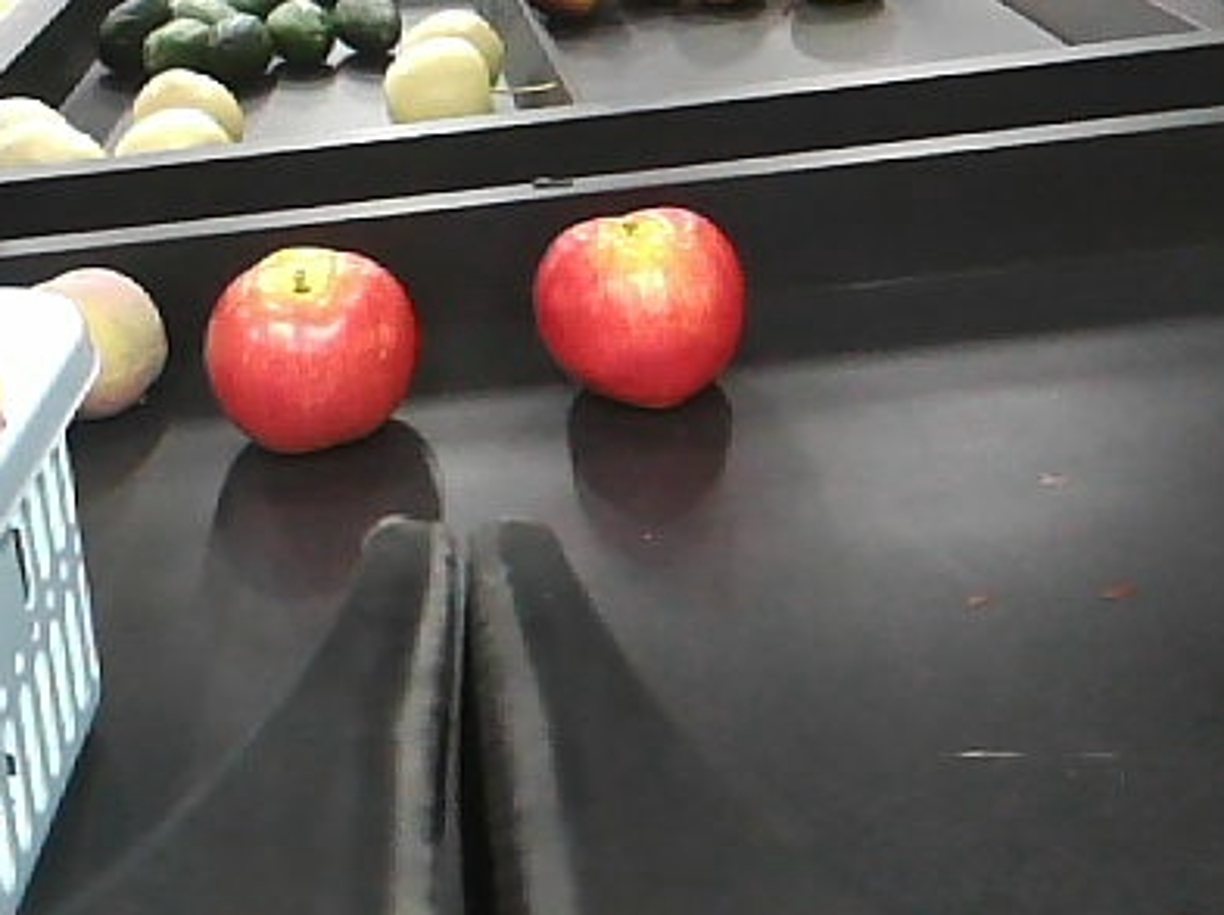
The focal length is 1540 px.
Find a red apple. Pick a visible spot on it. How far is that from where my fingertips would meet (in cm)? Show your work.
Where the fingertips would meet: at (455, 640), depth ≈ 12.0 cm
Red apple: at (640, 297), depth ≈ 68.7 cm
Forward = object depth - fingertip depth = 68.7 - 12.0 = 56.7 cm
Right of the fingertips ≈ 8.3 cm
Down from the fingertips ≈ -1.2 cm
Total distance = sqrt(forward^2 + right^2 + down^2) = sqrt(56.7^2 + 8.3^2 + (-1.2)^2) = 57.3 cm
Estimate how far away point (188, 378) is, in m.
0.812
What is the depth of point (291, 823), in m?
0.076
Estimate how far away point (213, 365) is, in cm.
71.0
